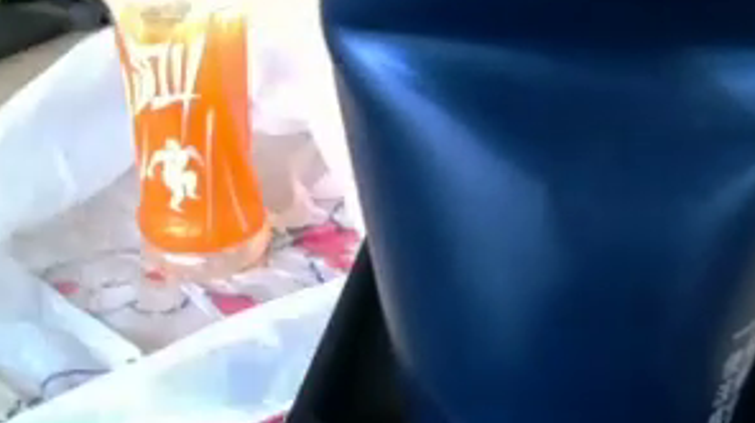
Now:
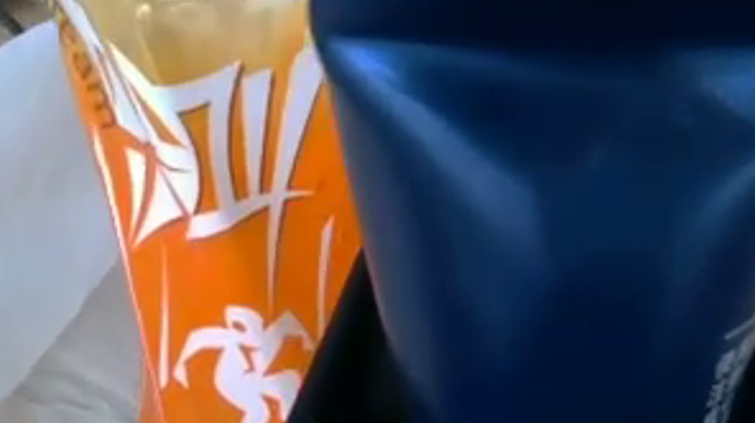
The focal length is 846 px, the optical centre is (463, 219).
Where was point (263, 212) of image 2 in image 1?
[169, 98]
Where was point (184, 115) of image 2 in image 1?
[137, 55]
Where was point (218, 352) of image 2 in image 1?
[152, 160]
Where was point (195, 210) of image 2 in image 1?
[141, 93]
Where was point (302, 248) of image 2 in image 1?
[186, 116]
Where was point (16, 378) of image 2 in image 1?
[81, 191]
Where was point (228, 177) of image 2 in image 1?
[153, 80]
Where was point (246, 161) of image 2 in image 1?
[160, 75]
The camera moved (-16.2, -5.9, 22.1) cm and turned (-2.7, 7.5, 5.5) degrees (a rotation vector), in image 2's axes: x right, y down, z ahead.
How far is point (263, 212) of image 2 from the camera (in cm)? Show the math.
Match in image 1: (169, 98)
Lens distortion: small
Corrected for the turn = (169, 98) rotated by (2.7, -7.5, -5.5) degrees = (22, 85)
Shift in x = 22 − 263 = -241 px
Pixels from centre = 22 − 463 = -441 px
Depth = (focal length × move right − pixels from centre × move ahead) / shift = (846 × (-16.2) − (-441) × 22.1) / (-241) = (-13705.2 − (-9746.1)) / (-241) = -3959.1 / (-241) = 16.4 cm
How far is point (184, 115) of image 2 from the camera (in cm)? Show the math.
Match in image 1: (137, 55)
Lens distortion: small
Corrected for the turn = (137, 55) rotated by (2.7, -7.5, -5.5) degrees = (-19, 41)
Shift in x = -19 − 184 = -203 px
Pixels from centre = -19 − 463 = -482 px
Depth = (focal length × move right − pixels from centre × move ahead) / shift = (846 × (-16.2) − (-482) × 22.1) / (-203) = (-13705.2 − (-10652.2)) / (-203) = -3053 / (-203) = 15.0 cm
